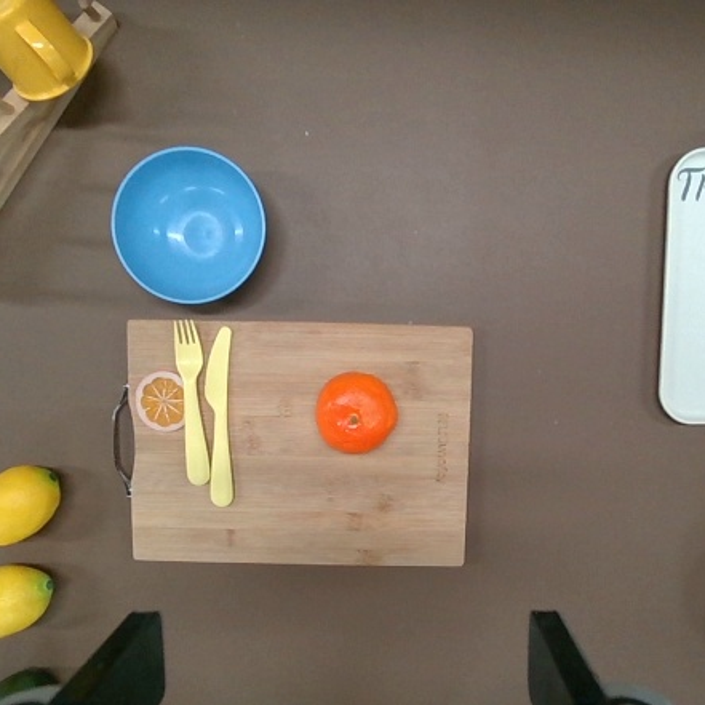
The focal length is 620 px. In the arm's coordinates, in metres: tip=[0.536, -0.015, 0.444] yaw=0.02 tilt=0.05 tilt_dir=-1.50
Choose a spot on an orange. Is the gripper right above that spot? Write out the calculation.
Orange: pixel (355, 411)
Where the gripper would land: (374, 401)
Gap right in the image ≈ -0.017 m
Gap up in the image ≈ -0.009 m
Image right, in the arm's axes = (cos(yaw), sin(yaw)) = (cos(0.02), sin(0.02)) = (1.000, 0.020)
Image up, in the arm's axes = (-sin(yaw), cos(yaw)) = (-0.020, 1.000)
Move = gap right × image right + gap up × image up = -0.017 × (1.000, 0.020) + (-0.009) × (-0.020, 1.000) = (-0.017, -0.009) m
Target = tip + move = (0.536, -0.015) + (-0.017, -0.009) = (0.519, -0.024) m
Length of the move = √((-0.017)² + (-0.009)²) = 0.019 m
Lined up (within 0.02 m)? 0.019 < 0.02, so yes
